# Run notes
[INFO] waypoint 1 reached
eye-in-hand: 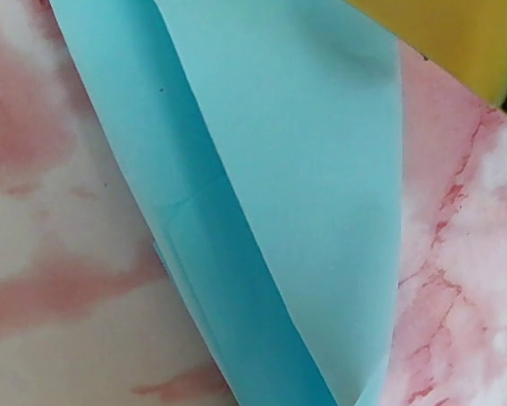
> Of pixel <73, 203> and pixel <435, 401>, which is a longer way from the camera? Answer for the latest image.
pixel <435, 401>
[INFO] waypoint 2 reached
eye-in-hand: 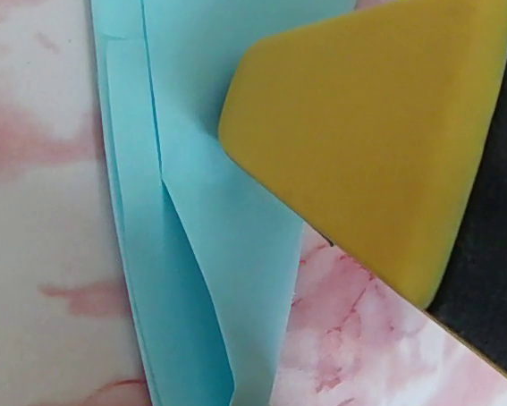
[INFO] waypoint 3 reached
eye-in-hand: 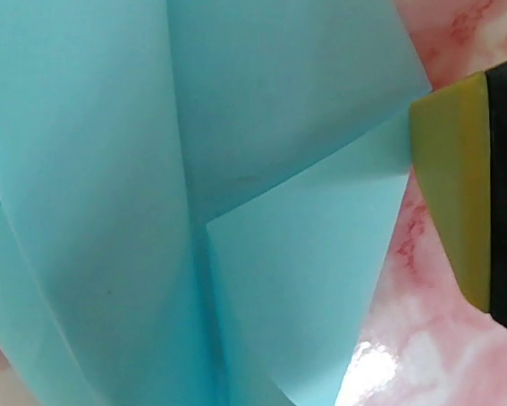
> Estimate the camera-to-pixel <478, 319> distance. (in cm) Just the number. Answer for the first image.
11.5
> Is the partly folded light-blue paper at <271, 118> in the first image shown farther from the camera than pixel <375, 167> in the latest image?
No
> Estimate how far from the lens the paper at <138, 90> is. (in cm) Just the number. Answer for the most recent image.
9.7
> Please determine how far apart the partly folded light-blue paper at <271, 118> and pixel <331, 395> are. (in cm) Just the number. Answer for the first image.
4.8
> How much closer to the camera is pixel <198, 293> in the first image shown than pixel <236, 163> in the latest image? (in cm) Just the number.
2.2
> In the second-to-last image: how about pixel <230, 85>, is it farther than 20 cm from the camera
No
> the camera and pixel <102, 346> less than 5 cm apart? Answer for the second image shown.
No
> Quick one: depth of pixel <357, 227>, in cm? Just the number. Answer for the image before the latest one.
6.3
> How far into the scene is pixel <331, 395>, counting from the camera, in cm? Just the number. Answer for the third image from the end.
9.9
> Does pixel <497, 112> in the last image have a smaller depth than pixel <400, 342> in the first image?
Yes
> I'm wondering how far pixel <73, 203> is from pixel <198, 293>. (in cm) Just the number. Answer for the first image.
2.2
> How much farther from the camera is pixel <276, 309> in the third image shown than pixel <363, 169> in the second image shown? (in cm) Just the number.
4.9
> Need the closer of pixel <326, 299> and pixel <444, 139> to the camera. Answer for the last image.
pixel <444, 139>
